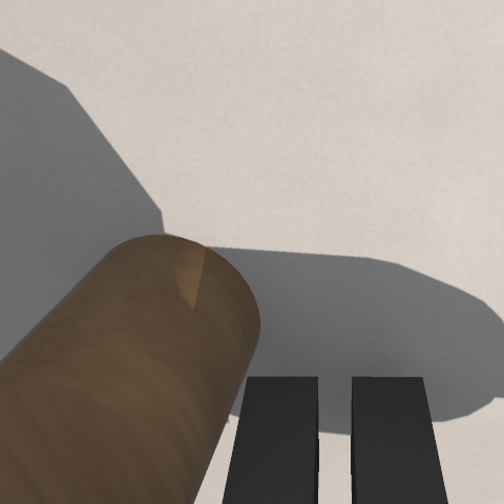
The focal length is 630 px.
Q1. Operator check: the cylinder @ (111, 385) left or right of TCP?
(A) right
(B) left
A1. B

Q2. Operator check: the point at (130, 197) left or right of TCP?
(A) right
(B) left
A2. B

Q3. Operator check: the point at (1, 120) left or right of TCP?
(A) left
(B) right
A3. A

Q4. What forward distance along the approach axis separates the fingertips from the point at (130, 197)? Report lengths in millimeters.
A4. 11 mm.

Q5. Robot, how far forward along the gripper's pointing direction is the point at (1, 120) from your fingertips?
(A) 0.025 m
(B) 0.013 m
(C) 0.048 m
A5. B

